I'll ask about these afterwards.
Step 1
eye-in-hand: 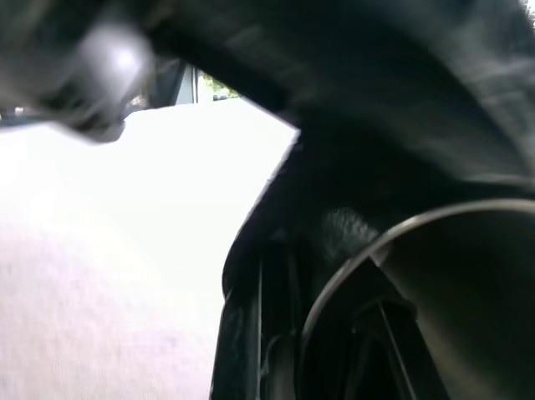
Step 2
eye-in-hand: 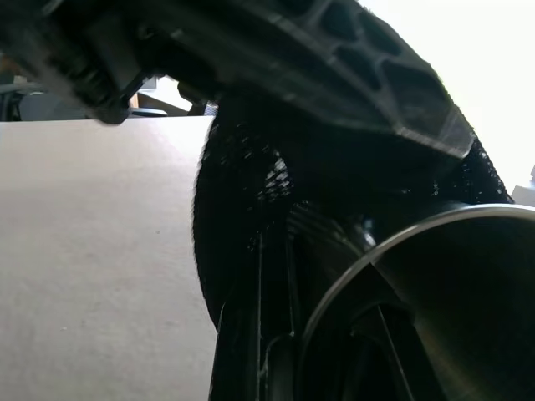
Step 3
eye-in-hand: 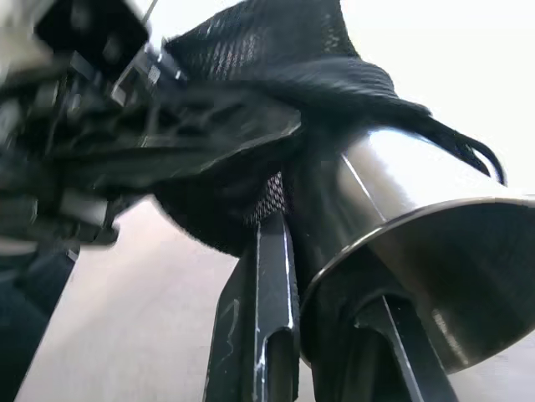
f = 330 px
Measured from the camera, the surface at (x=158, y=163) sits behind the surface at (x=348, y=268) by 2.7 cm.
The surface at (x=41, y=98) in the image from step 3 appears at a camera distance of 10.2 cm.
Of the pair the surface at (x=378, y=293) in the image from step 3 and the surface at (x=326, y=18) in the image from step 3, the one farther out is the surface at (x=326, y=18) in the image from step 3.
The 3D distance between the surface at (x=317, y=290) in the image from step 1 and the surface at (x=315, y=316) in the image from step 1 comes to 0.5 cm.
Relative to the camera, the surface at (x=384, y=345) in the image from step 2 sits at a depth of 5.5 cm.
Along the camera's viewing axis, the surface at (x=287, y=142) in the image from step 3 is 8.1 cm out.
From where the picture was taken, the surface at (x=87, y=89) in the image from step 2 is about 7.9 cm away.
